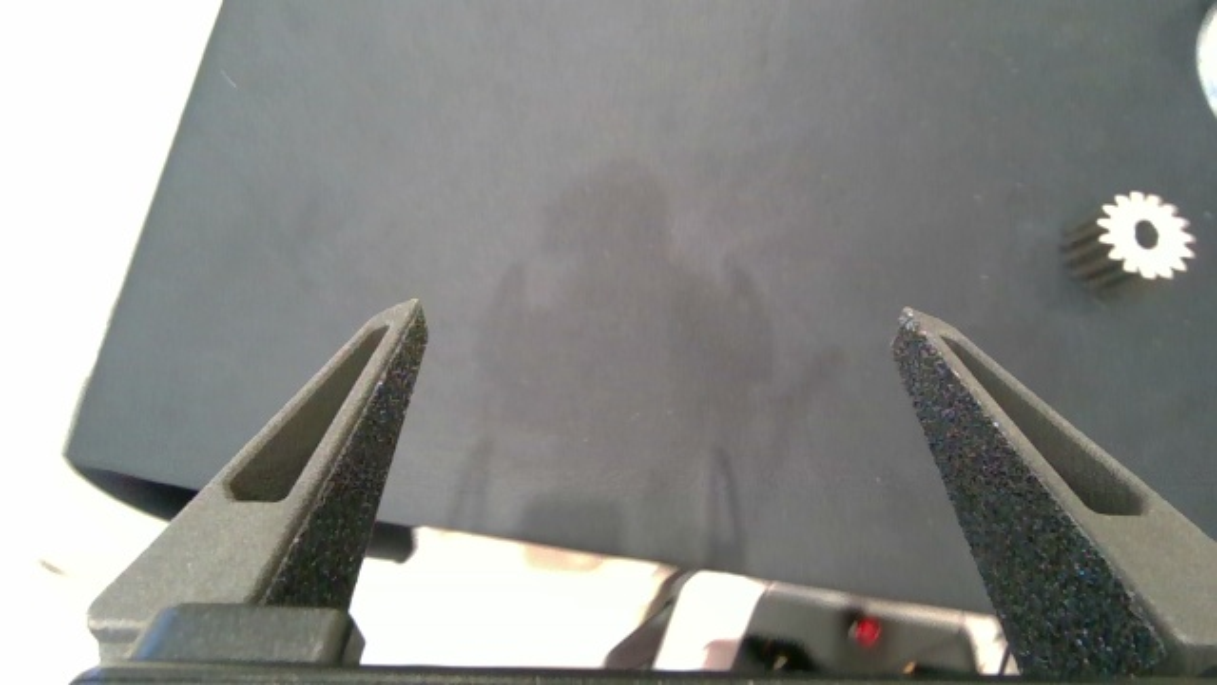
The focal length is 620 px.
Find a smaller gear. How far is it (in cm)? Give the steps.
Position in the image: (1126, 246)
Edges: (1120, 196), (1134, 279)
Apparent span = √((1134 − 1120)² + (279 − 196)²) = 84 px
True span ≈ 3.9 cm
Distance = focal length × true span ÷ apparent span = 620 × 3.9 ÷ 84 = 28.8 cm
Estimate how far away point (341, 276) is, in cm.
28.0
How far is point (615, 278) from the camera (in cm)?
28.8
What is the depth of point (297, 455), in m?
0.088
